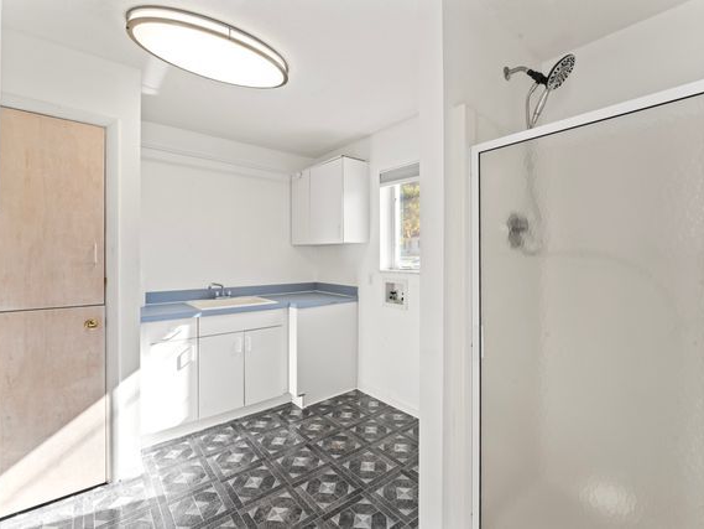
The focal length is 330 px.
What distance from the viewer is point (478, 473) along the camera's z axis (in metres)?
1.33

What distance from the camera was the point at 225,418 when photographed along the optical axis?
2.57 meters

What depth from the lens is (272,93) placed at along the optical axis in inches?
86.1

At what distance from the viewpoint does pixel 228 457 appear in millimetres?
2102

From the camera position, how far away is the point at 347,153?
128 inches

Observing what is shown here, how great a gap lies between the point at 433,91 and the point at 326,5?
606mm

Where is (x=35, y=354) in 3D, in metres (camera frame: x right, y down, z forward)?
(-1.59, 0.46, 1.70)

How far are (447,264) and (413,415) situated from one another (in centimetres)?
178

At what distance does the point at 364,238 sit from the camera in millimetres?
2976

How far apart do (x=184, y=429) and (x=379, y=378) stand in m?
1.54

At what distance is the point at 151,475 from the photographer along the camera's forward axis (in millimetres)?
1947

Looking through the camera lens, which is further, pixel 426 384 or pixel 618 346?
pixel 426 384

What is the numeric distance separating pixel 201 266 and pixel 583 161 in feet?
9.38

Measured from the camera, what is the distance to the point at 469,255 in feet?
4.47

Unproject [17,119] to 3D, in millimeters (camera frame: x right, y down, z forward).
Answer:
(-1611, -700, 1634)

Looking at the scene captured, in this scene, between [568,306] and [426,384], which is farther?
[426,384]

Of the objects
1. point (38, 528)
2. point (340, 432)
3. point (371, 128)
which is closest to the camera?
point (38, 528)

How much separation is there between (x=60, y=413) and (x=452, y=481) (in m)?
1.98

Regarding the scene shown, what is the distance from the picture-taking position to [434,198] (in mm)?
1322

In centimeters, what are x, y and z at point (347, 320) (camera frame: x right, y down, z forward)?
(-4, 52, 306)

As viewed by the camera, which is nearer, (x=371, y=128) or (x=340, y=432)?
(x=340, y=432)

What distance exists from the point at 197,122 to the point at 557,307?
2782 mm

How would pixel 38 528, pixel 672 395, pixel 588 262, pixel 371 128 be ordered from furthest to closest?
1. pixel 371 128
2. pixel 38 528
3. pixel 588 262
4. pixel 672 395
